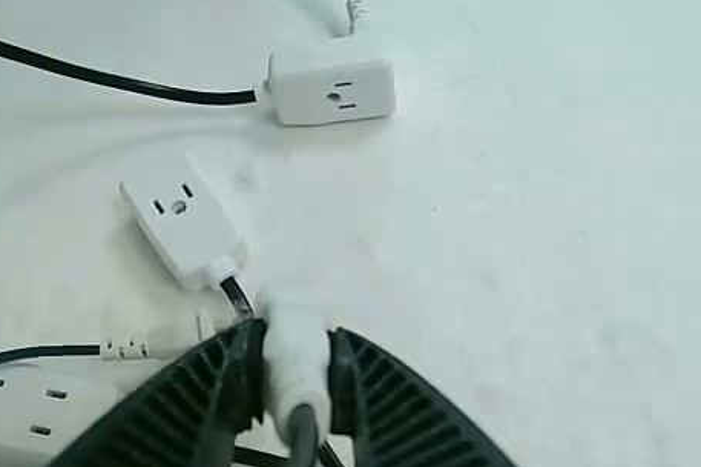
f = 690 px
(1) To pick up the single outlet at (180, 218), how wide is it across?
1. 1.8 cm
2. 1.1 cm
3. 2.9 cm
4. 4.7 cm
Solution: 3.
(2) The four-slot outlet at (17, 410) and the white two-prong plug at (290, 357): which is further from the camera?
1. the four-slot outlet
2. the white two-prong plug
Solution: 1.
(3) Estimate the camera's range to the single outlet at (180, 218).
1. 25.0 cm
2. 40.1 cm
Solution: 1.
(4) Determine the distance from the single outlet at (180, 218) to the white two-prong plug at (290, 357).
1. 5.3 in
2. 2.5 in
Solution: 1.
